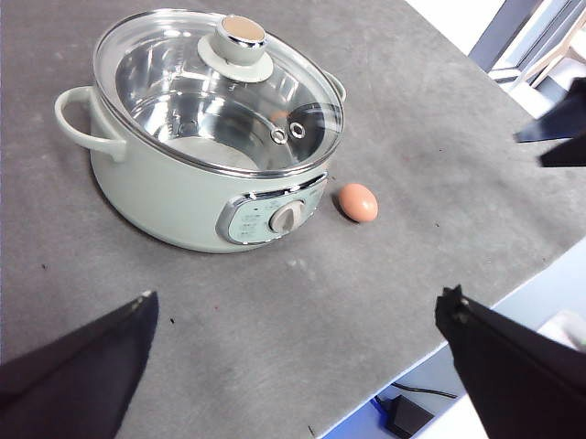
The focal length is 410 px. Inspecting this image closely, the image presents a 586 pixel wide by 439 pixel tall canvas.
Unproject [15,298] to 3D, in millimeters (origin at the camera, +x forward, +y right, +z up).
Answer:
(353, -241, -67)

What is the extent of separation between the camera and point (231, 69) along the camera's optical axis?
14.39 inches

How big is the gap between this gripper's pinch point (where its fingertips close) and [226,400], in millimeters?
269

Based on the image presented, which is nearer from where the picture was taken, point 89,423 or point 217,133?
point 89,423

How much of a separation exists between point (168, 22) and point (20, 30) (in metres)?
0.278

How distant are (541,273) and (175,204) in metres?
0.544

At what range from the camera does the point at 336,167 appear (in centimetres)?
60.6

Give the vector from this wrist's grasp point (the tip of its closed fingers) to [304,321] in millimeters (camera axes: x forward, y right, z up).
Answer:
(300, 5, -79)

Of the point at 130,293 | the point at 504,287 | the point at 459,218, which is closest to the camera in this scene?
the point at 130,293

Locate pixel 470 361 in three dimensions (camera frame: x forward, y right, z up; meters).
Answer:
(0.114, 0.046, -0.039)

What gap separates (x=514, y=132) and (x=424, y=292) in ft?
1.751

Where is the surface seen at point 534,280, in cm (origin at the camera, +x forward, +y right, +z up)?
(61.9, 34.7, -9.0)

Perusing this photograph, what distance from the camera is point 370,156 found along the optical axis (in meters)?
0.649

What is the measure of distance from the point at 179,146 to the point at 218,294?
0.641 ft

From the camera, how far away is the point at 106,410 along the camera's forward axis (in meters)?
0.101

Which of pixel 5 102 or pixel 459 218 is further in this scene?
pixel 459 218

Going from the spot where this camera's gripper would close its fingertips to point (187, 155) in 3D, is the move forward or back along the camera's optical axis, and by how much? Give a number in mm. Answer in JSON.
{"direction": "forward", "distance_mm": 194}

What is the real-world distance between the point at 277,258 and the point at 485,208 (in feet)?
1.256

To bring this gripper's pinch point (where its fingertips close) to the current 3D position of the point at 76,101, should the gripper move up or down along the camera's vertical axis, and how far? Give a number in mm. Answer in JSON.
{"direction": "up", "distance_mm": 128}

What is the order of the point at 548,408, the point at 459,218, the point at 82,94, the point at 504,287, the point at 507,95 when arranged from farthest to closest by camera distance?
the point at 507,95 → the point at 459,218 → the point at 504,287 → the point at 82,94 → the point at 548,408

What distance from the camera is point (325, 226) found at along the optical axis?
1.725ft

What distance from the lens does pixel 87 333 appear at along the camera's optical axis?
0.329 feet

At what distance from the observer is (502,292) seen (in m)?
0.560

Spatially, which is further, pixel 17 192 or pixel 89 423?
pixel 17 192

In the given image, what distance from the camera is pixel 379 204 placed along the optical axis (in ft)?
1.925

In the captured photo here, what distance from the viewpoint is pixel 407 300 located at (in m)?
0.497

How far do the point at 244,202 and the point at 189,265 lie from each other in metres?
0.114
